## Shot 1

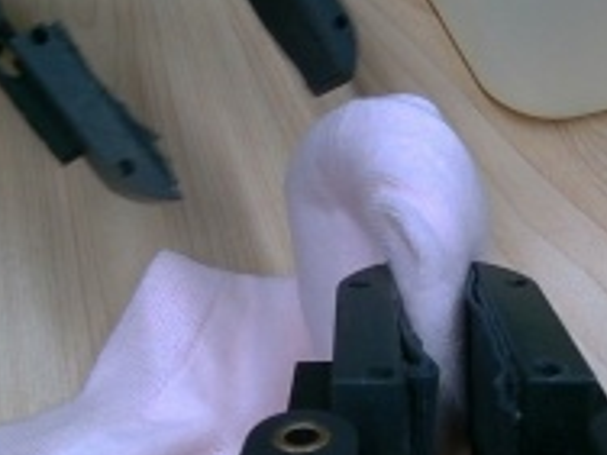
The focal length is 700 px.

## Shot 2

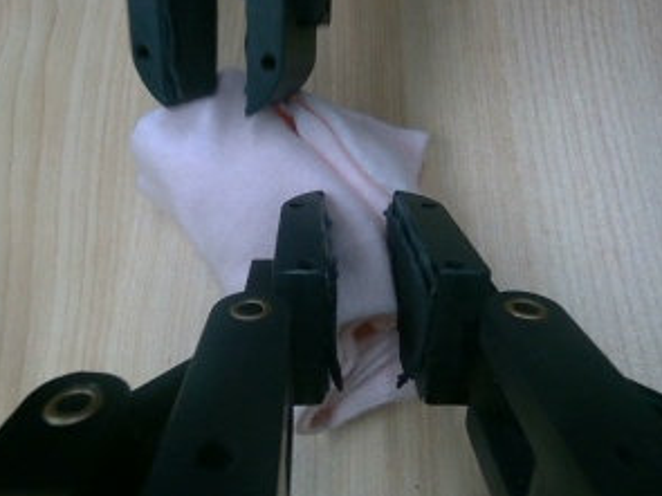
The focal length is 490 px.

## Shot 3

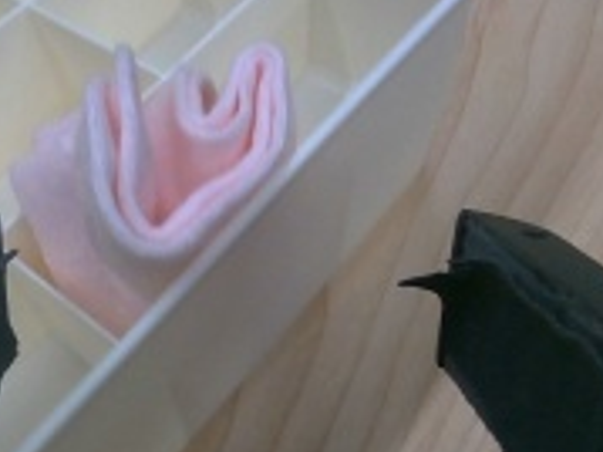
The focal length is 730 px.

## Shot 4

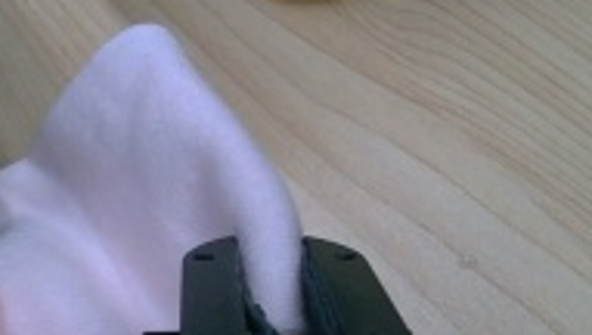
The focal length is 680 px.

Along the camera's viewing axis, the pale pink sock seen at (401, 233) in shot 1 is 3.6 inches out.
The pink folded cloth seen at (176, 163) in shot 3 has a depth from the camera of 5.9 inches.
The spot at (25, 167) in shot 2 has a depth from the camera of 7.1 inches.
